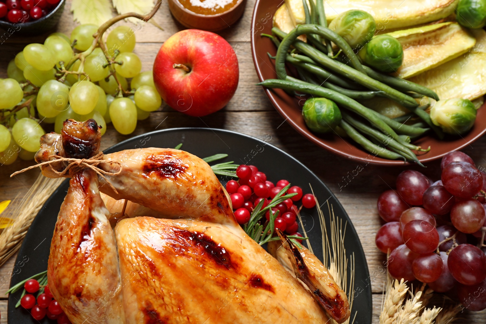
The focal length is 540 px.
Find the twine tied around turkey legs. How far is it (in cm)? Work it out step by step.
Pixel: (78, 166)
Opposite edges: (12, 173), (121, 168)
Size in the image = √((121 − 12)² + (173 − 168)²) = 109 px
True size ≈ 7.9 cm
Depth = focal length × true size / size in the image = 540 × 7.9 / 109 = 39.1 cm
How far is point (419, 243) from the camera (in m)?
0.46
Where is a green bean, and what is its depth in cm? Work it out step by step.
Pixel: (332, 97)
Opposite edges: (266, 80), (397, 134)
Size in the image = √((397 − 266)² + (134 − 80)²) = 142 px
True size ≈ 13.1 cm
Depth = focal length × true size / size in the image = 540 × 13.1 / 142 = 49.8 cm
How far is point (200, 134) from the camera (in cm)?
50.9
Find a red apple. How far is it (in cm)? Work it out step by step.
Pixel: (196, 72)
Opposite edges: (175, 34), (217, 110)
Size in the image = √((217 − 175)² + (110 − 34)²) = 87 px
True size ≈ 8.1 cm
Depth = focal length × true size / size in the image = 540 × 8.1 / 87 = 50.3 cm
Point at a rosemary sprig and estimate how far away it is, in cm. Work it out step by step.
Pixel: (269, 225)
Opposite edges: (255, 241), (289, 184)
Size in the image = √((289 − 255)² + (241 − 184)²) = 66 px
True size ≈ 5.9 cm
Depth = focal length × true size / size in the image = 540 × 5.9 / 66 = 48.3 cm
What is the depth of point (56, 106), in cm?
48.3
